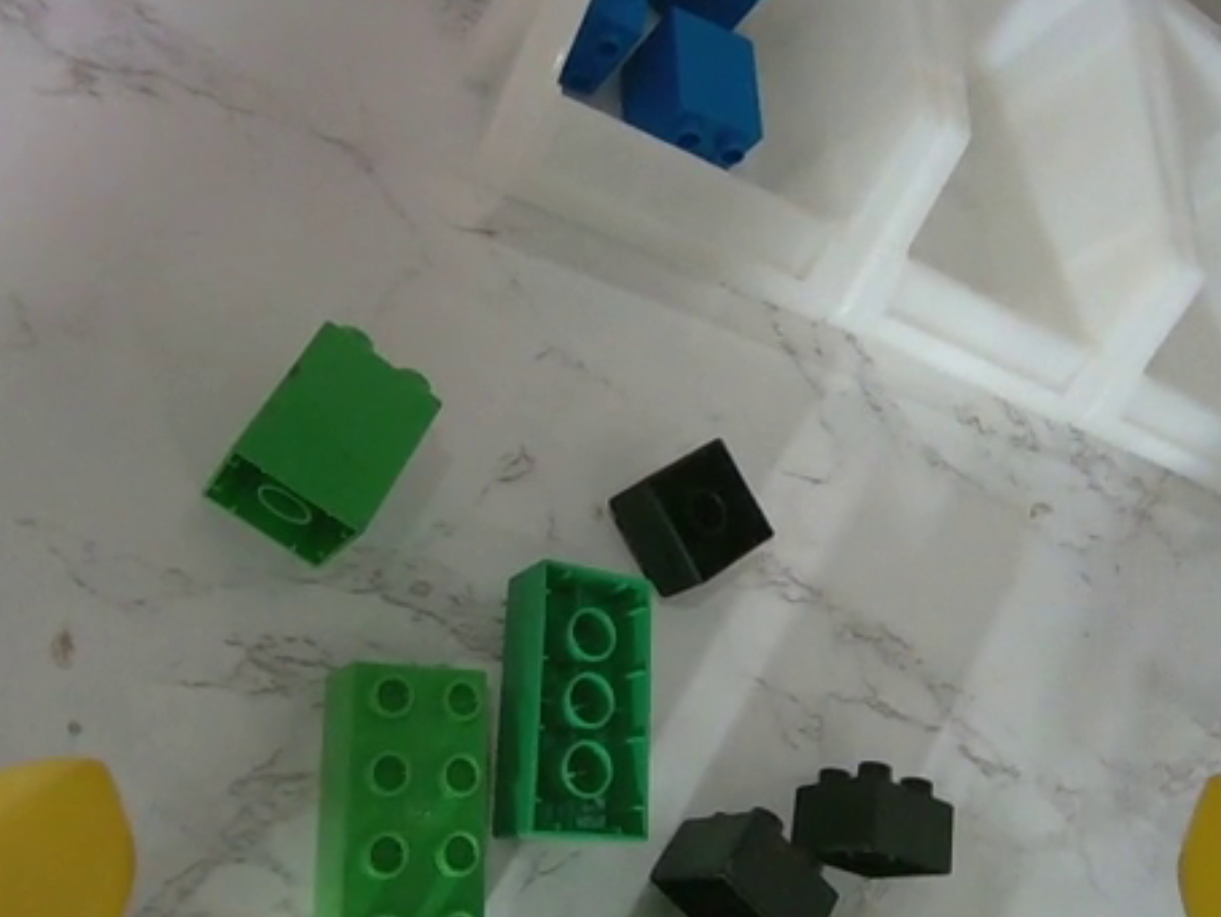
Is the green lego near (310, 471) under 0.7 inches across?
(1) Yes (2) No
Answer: (2)
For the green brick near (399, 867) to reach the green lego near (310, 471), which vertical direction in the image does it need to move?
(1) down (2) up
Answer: (2)
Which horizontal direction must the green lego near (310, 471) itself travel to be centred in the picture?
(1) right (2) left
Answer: (1)
